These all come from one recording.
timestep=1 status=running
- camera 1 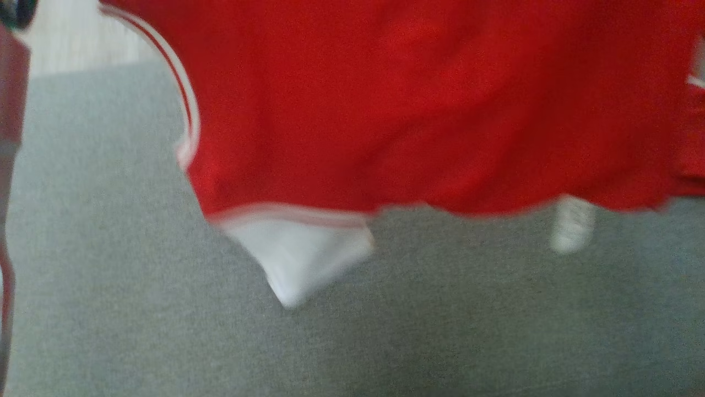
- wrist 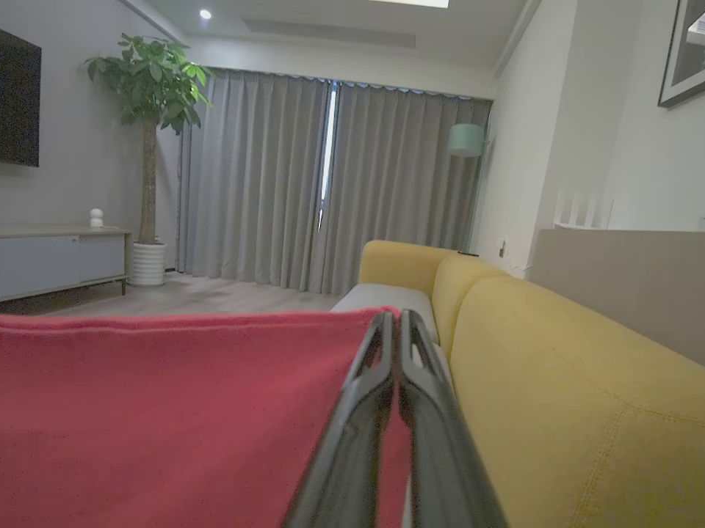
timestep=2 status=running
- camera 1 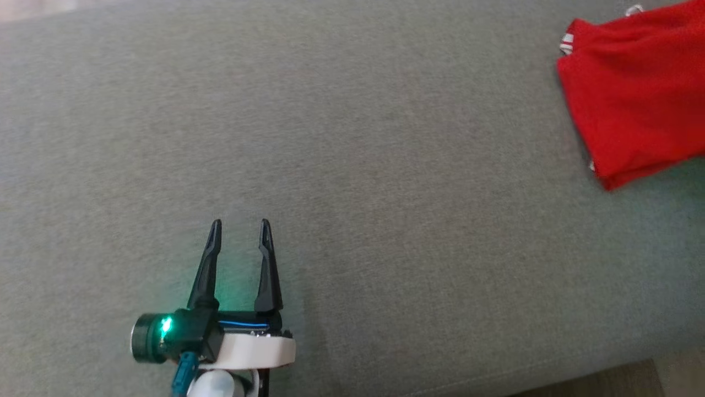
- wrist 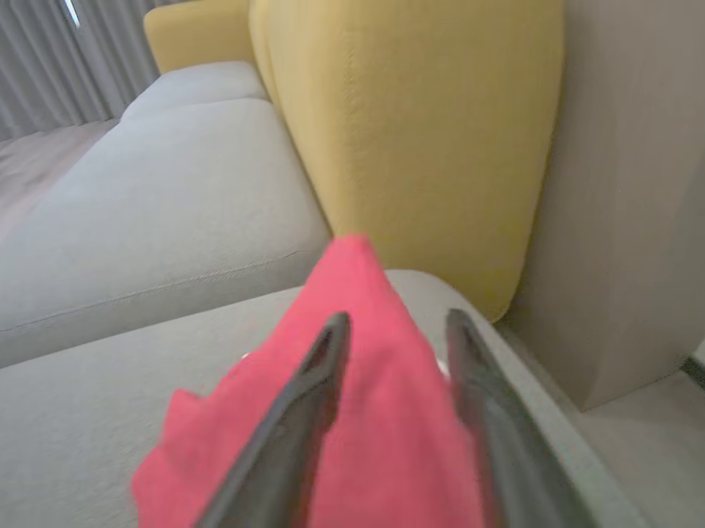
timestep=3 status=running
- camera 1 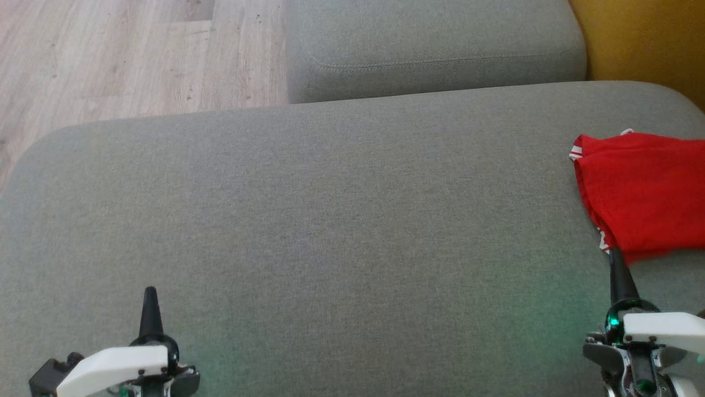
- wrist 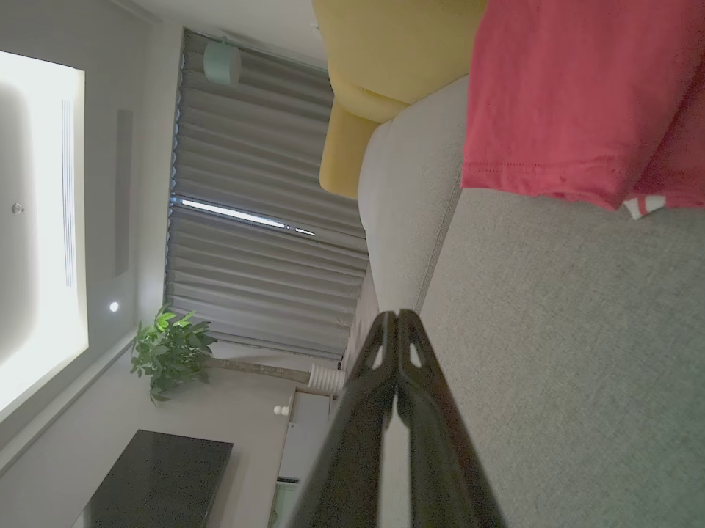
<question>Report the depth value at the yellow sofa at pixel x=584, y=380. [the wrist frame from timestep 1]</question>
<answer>About 0.45 meters</answer>
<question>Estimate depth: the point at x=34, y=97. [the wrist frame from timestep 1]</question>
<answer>About 2.31 meters</answer>
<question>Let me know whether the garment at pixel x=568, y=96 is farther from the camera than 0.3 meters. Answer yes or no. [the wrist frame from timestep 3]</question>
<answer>No</answer>
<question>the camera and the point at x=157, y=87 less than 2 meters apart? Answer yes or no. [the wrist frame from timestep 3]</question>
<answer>No</answer>
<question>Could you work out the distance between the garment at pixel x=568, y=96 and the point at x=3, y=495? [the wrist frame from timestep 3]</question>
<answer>About 3.37 meters</answer>
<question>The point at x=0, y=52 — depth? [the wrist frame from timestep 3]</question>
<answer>About 2.04 meters</answer>
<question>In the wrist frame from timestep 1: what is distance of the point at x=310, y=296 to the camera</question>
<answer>About 3.46 meters</answer>
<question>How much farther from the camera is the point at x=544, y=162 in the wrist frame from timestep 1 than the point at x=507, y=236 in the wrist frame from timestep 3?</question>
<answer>1.30 meters</answer>
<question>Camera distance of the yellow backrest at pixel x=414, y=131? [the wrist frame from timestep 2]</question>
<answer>About 0.42 meters</answer>
